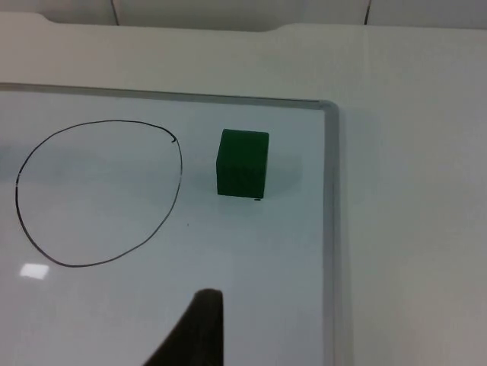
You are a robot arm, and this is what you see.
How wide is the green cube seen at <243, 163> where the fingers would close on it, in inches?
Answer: The green cube seen at <243, 163>: about 2.0 inches.
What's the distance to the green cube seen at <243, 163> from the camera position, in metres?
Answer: It's about 0.449 metres away.
